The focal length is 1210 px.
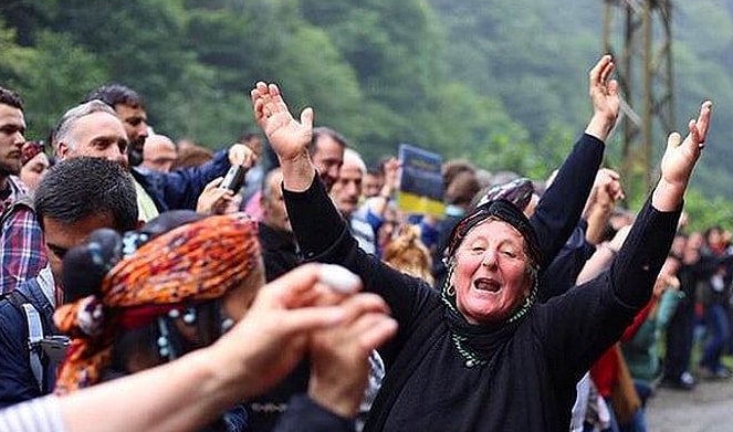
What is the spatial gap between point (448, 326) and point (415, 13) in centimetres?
3052

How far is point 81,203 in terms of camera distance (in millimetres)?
3093

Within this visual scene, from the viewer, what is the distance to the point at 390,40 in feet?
104

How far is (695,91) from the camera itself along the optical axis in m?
44.7

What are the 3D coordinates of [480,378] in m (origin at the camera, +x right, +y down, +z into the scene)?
(0.31, 0.45, 3.36)

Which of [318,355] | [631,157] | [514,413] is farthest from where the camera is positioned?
[631,157]

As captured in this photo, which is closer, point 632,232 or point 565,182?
point 632,232

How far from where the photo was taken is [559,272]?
463 centimetres

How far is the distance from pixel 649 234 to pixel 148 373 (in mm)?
1839

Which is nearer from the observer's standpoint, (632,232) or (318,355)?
(318,355)

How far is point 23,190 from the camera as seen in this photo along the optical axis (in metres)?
4.97

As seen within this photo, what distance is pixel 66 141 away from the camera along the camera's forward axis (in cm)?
453

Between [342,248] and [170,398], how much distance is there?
5.89 feet

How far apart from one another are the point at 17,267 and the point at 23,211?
0.74ft

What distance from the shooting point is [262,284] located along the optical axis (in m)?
2.19

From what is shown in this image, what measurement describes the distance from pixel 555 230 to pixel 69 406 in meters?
2.72

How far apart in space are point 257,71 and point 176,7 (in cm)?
744

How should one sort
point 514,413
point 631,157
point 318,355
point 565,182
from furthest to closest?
1. point 631,157
2. point 565,182
3. point 514,413
4. point 318,355

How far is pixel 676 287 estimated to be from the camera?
7.83 meters

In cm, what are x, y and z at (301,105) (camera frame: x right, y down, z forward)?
(-125, -212, 2328)

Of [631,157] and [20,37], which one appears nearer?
[20,37]

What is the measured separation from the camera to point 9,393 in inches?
124

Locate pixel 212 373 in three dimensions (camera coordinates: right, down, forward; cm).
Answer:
(-23, 24, 181)
